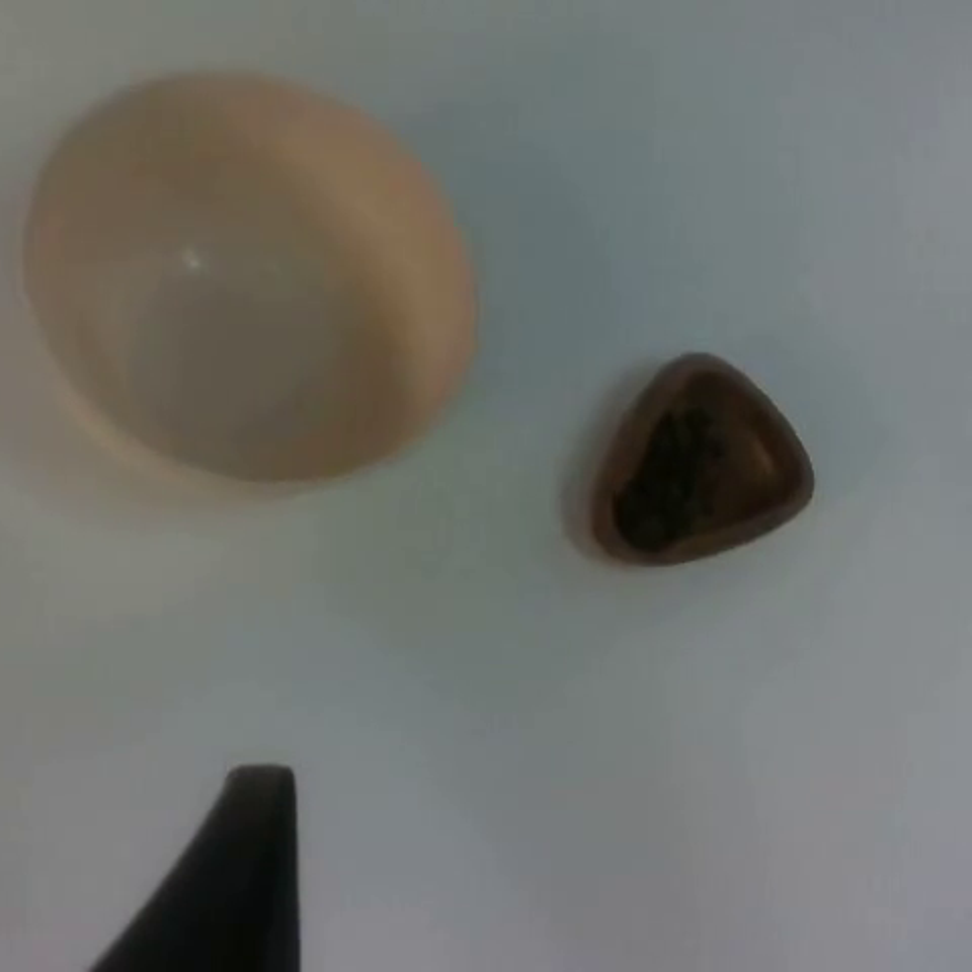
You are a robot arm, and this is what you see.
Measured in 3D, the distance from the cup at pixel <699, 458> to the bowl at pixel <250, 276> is 0.185 m.
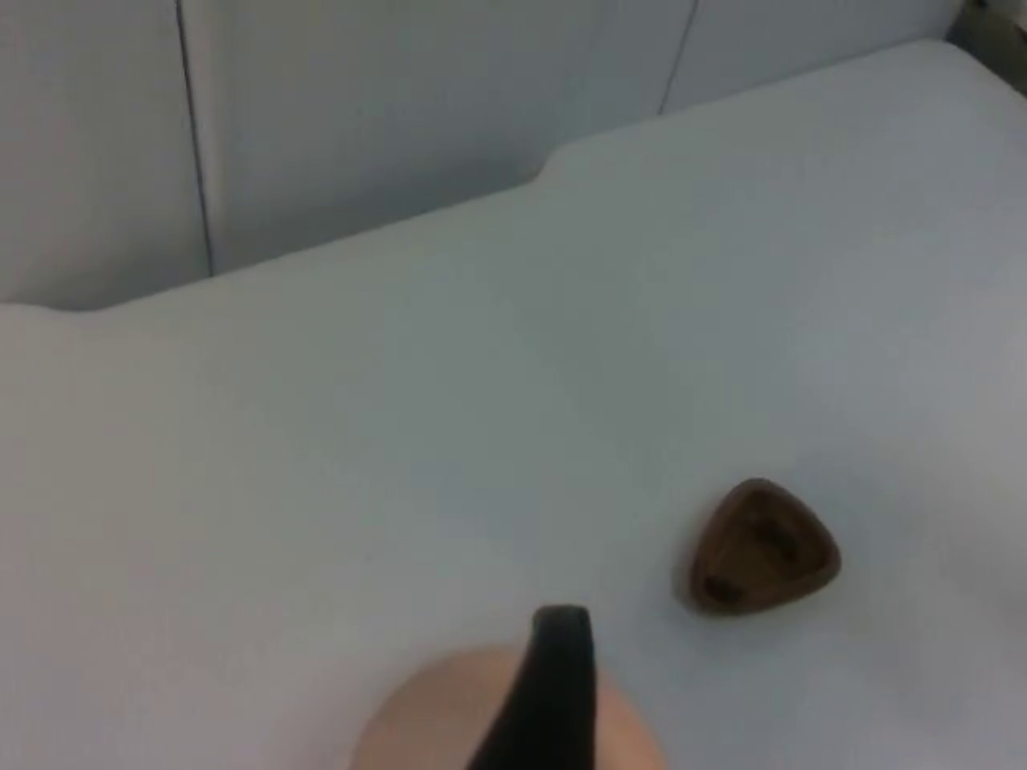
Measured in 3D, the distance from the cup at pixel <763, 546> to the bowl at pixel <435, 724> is 0.229 m.
